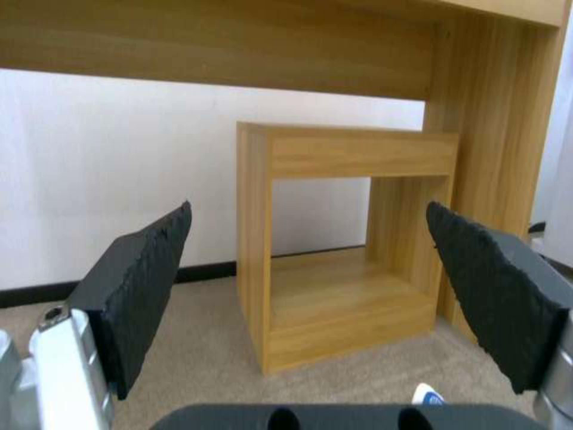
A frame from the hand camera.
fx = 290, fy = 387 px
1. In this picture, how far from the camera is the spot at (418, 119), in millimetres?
approx. 1351 mm
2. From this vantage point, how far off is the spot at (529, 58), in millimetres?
approx. 693 mm
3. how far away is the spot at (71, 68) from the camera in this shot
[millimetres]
approx. 670 mm
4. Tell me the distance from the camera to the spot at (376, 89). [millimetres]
approx. 929 mm
